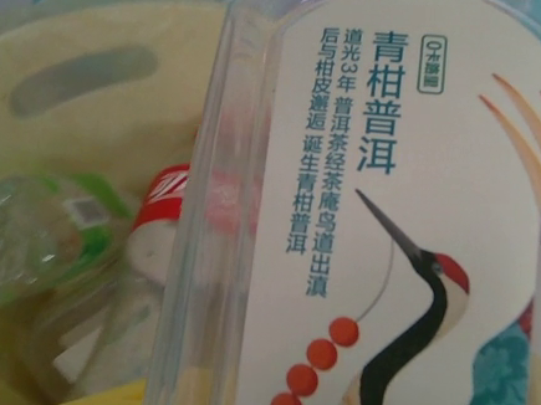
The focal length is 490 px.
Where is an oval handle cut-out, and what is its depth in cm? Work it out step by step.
Location: (83, 80)
Opposite edges: (9, 101), (151, 52)
Size in pixels = √((151 - 9)² + (101 - 52)²) = 150 px
Real size ≈ 8.3 cm
Distance from the camera = focal length · real size / size in pixels = 490 · 8.3 / 150 = 27.1 cm
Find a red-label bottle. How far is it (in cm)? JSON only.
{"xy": [171, 204], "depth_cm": 25.8}
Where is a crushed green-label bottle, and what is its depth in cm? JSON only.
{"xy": [21, 235], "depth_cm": 23.3}
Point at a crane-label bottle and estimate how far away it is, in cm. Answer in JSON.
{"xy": [425, 191], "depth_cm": 6.0}
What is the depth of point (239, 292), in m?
0.058
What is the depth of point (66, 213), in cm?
24.8
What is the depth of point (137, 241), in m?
0.256
